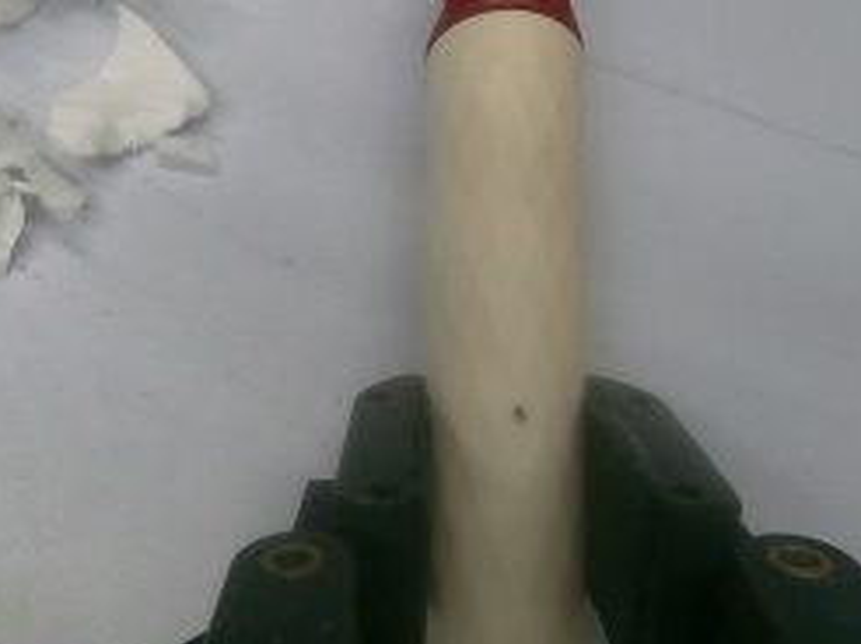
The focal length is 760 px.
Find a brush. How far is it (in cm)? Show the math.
Position in the image: (505, 351)
Opposite edges: (435, 425), (579, 425)
Apparent size = 579 - 435 = 144 px
Actual size ≈ 1.7 cm
Distance from the camera = focal length * actual size / apparent size = 760 * 1.7 / 144 = 9.0 cm
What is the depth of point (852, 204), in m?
0.129
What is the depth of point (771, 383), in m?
0.121
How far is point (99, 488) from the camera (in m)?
0.114
